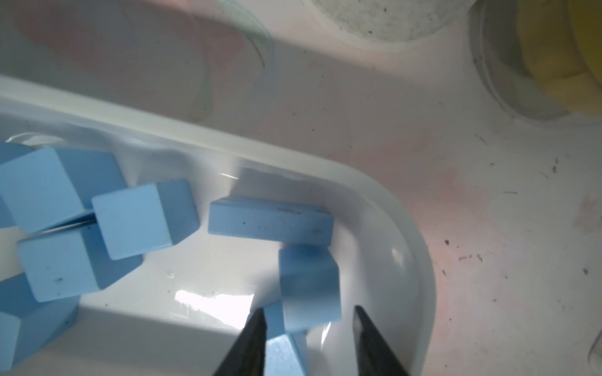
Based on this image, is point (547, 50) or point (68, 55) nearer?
point (547, 50)

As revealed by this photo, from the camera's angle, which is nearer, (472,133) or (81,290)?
(81,290)

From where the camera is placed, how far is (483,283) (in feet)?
0.488

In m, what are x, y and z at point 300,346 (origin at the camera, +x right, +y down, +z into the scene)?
(-0.002, 0.078, 0.117)

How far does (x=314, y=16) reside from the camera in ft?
0.406

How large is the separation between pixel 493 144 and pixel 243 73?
16.4cm

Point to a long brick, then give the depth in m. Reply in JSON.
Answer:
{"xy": [271, 221], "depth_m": 0.103}

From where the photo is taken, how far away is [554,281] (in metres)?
0.152

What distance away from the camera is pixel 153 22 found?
0.119m

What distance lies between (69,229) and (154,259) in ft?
0.138

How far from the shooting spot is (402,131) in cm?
13.4

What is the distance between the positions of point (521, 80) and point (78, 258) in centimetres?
24.2

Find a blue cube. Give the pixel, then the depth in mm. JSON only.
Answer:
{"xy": [283, 353], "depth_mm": 109}

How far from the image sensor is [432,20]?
12.1 cm

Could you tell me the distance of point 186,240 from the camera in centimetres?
13.0

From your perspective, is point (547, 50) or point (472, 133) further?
point (472, 133)

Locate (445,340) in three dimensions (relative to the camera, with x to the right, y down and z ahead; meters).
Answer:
(0.101, 0.097, 0.152)

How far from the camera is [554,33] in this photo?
3.69 inches
